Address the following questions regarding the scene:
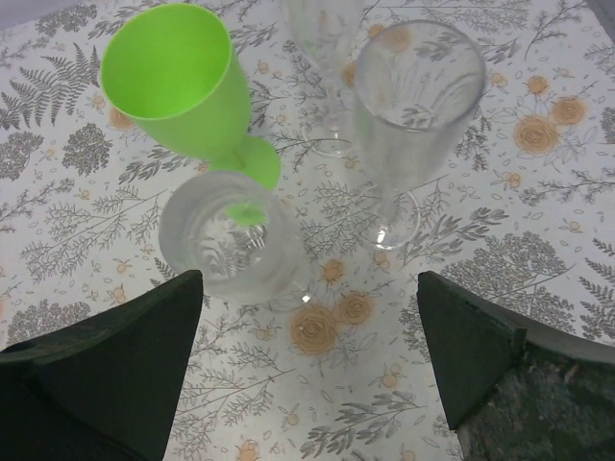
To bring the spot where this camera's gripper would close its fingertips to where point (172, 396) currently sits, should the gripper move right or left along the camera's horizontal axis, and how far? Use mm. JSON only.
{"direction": "left", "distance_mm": 43}

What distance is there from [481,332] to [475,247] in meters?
0.268

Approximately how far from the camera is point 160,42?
24.9 cm

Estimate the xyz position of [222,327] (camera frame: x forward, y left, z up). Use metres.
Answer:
(0.348, 0.082, -0.085)

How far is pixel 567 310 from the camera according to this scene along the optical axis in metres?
0.318

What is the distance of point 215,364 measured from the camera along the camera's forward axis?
34.1cm

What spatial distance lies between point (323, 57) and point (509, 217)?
22.1cm

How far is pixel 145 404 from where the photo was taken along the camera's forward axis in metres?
0.100

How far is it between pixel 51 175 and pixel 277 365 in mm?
324

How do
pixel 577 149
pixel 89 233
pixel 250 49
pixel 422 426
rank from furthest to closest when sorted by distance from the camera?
pixel 250 49
pixel 89 233
pixel 577 149
pixel 422 426

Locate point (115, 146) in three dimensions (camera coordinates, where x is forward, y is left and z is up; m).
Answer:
(0.410, 0.214, 0.097)

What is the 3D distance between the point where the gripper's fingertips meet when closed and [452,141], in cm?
8.9

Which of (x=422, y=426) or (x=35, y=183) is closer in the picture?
(x=422, y=426)

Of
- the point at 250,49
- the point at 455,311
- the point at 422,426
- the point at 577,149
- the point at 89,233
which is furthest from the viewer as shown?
the point at 250,49

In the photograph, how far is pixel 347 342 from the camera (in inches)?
13.09

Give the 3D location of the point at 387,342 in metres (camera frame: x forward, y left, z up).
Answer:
(0.329, -0.067, -0.094)

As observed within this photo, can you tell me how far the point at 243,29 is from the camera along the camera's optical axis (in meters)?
0.429

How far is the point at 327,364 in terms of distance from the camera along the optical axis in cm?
33.0

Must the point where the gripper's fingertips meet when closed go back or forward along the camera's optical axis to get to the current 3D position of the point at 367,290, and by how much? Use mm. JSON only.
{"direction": "forward", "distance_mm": 192}

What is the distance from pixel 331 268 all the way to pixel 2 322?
0.336 m

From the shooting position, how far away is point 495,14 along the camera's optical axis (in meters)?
0.396

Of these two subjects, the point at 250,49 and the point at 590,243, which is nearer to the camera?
the point at 590,243

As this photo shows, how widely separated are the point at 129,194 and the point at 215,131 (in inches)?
7.77

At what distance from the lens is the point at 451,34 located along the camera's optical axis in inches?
6.12

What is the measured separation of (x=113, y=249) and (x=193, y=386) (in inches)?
6.32

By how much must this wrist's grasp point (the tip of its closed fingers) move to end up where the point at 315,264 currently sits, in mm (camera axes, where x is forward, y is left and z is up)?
(203, -5, -9)

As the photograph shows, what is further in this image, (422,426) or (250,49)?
(250,49)
